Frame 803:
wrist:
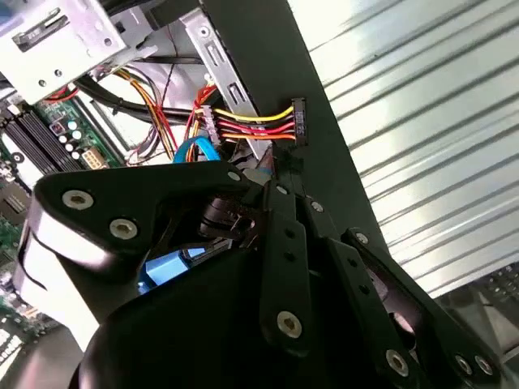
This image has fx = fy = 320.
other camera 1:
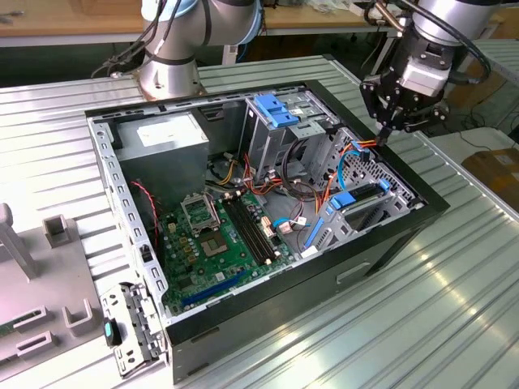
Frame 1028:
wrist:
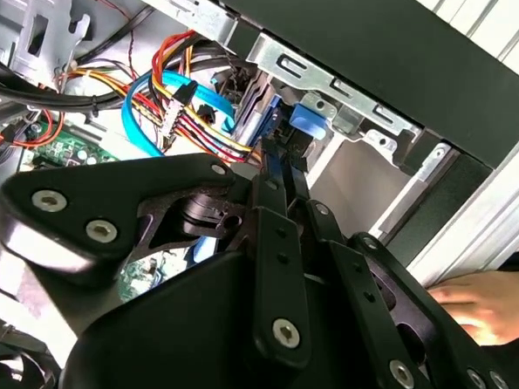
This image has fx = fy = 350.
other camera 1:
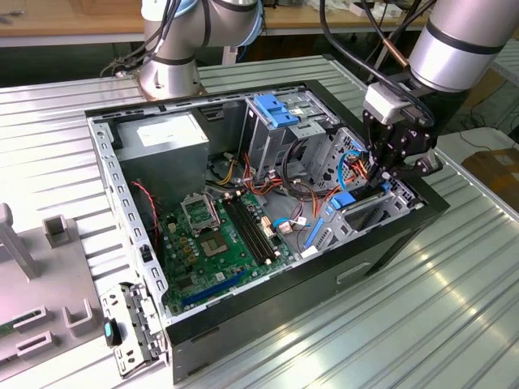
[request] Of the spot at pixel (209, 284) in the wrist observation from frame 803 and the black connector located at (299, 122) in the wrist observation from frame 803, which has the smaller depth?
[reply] the spot at pixel (209, 284) in the wrist observation from frame 803
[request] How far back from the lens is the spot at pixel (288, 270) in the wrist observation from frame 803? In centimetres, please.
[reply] 8.0 cm
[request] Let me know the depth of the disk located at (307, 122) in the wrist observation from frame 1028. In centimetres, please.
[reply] 15.4 cm
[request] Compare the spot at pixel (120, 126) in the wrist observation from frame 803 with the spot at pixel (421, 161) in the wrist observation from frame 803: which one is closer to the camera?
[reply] the spot at pixel (120, 126) in the wrist observation from frame 803
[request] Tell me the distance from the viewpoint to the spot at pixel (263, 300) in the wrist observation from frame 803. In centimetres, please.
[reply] 6.8 cm
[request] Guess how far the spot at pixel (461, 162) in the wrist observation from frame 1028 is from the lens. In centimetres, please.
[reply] 15.4 cm
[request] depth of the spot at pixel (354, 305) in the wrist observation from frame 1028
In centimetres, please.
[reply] 8.1 cm
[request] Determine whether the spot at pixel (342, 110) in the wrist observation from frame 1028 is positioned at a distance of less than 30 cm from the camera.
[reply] yes
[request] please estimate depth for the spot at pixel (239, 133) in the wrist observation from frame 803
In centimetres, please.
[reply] 17.3 cm
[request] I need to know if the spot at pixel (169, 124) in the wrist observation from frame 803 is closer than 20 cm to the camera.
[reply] no
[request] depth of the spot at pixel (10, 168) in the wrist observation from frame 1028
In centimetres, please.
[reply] 31.0 cm
